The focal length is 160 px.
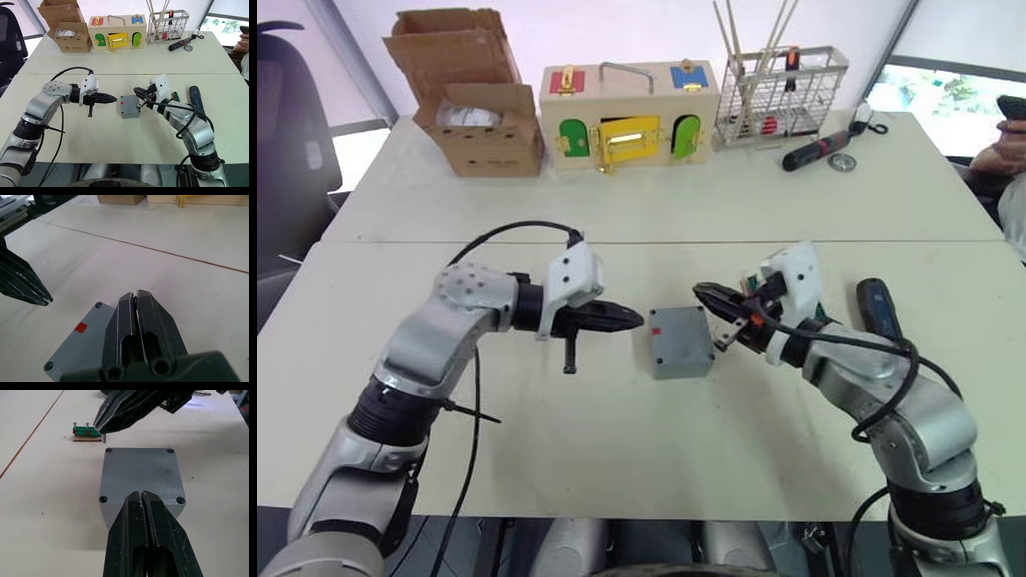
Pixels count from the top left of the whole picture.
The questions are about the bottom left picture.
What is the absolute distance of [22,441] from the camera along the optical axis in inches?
10.85

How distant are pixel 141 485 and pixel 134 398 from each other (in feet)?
0.225

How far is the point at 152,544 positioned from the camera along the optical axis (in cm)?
6.0

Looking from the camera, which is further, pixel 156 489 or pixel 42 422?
pixel 42 422

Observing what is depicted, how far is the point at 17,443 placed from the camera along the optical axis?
10.74 inches

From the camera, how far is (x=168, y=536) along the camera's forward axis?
0.061m

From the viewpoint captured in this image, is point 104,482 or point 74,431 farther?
point 74,431

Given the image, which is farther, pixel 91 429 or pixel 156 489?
pixel 91 429

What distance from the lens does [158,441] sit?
0.883 feet

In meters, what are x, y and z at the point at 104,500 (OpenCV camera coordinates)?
(-0.017, 0.014, 0.139)

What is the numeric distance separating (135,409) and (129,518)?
0.090m

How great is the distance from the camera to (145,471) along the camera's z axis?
0.498 feet

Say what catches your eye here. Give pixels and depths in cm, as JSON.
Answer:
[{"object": "lid", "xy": [140, 473], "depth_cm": 15.0}]

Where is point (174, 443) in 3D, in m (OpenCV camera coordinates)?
(0.083, -0.067, 0.266)

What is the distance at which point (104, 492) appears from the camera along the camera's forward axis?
0.459 feet

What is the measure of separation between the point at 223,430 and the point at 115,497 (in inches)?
10.39

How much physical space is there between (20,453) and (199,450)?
288 millimetres

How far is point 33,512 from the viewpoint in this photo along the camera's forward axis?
19.6 centimetres
